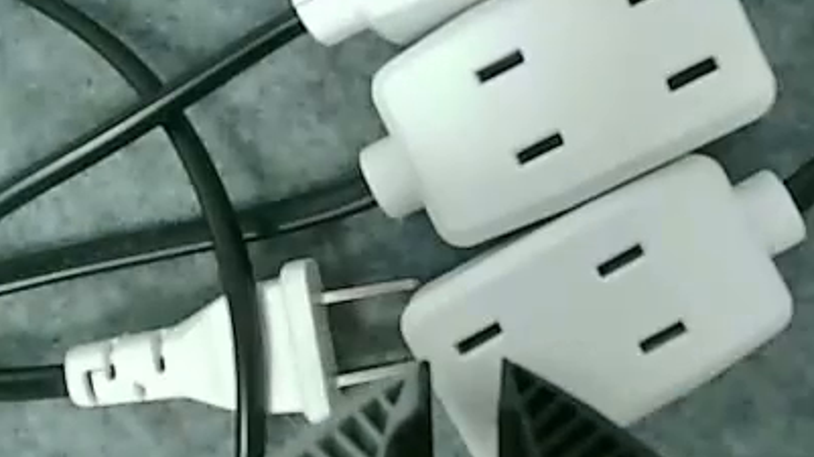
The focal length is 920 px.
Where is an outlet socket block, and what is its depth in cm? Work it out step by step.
Pixel: (614, 281)
Endpoints: (439, 397), (764, 237)
Size in pixels = sqrt((764 - 439)**2 + (397 - 237)**2) = 362 px
True size ~ 4.4 cm
Distance from the camera = focal length * true size / size in pixels = 920 * 4.4 / 362 = 11.2 cm
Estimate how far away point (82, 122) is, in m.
0.123
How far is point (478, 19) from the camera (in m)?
0.104
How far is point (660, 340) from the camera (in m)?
0.112
